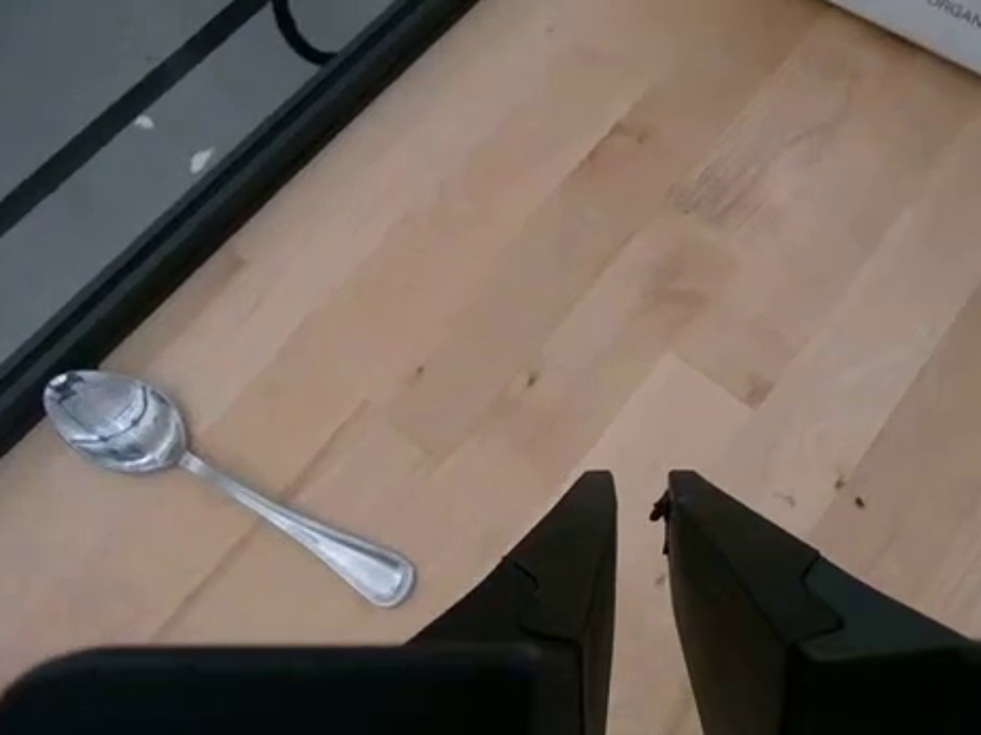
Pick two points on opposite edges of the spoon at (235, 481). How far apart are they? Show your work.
Actual size: about 17.5 cm
Edge pixels: (48, 387), (412, 570)
Apparent size = sqrt((412 - 48)^2 + (570 - 387)^2) = 407 px
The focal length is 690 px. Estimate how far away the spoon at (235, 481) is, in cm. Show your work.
Distance from the camera = focal length * actual size / apparent size = 690 * 17.5 / 407 = 29.7 cm
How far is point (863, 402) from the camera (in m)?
0.299
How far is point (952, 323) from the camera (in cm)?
30.9
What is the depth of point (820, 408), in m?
0.299
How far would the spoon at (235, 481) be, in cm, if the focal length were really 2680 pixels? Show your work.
Distance from the camera = focal length * actual size / apparent size = 2680 * 17.5 / 407 = 115.2 cm
